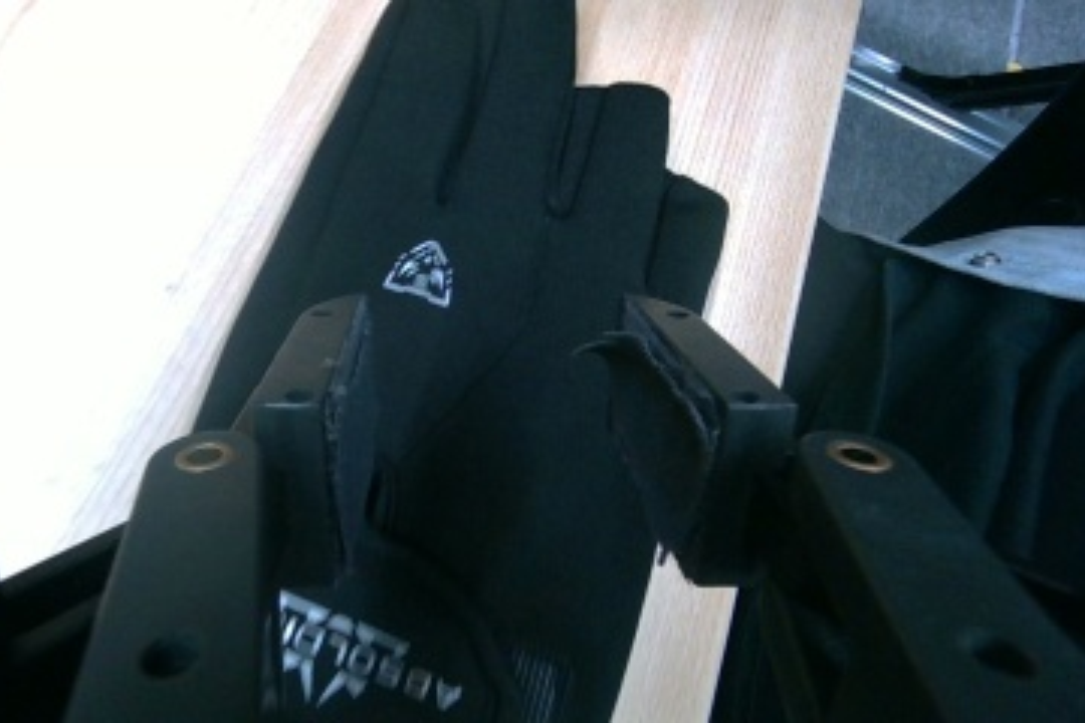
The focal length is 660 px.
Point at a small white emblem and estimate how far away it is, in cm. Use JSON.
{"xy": [417, 278], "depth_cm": 14.9}
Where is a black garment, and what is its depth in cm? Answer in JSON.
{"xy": [492, 212], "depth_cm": 16.0}
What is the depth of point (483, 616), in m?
0.130
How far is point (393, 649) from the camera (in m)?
0.122
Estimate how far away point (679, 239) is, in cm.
17.5
